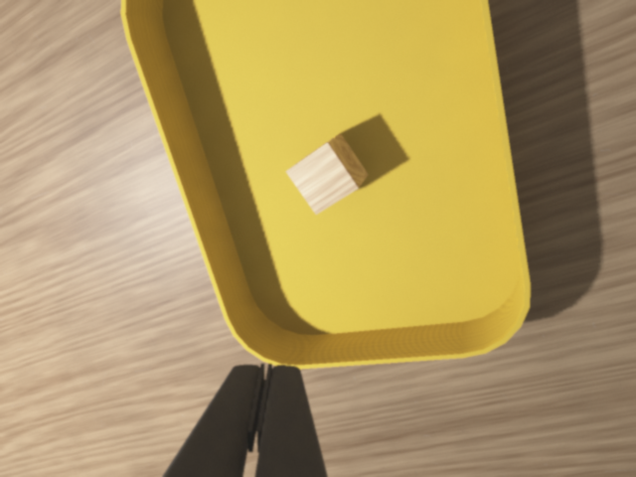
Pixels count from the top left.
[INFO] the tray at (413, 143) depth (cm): 29
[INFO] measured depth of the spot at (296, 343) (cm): 35
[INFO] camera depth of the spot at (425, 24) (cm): 27
